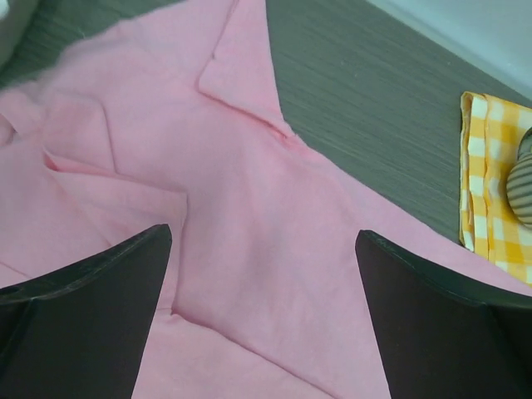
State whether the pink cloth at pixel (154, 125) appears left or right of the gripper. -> My answer: left.
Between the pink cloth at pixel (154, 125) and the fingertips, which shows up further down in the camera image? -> The fingertips are further down in the camera image.
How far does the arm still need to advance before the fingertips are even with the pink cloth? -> About 0.167 metres.
